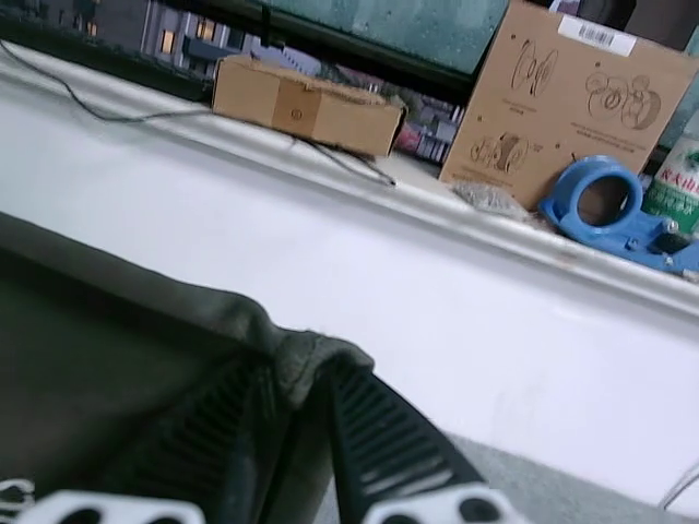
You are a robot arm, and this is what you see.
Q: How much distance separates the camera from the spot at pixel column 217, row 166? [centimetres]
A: 53.9 cm or so.
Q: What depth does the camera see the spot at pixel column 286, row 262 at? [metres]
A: Estimated at 0.578 m.
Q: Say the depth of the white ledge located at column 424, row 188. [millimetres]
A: Looks like 543 mm.
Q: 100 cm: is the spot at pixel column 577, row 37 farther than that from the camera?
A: No
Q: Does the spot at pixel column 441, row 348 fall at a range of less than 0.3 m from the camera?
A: No
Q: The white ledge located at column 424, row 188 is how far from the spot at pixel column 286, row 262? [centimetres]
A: They're about 18.1 cm apart.
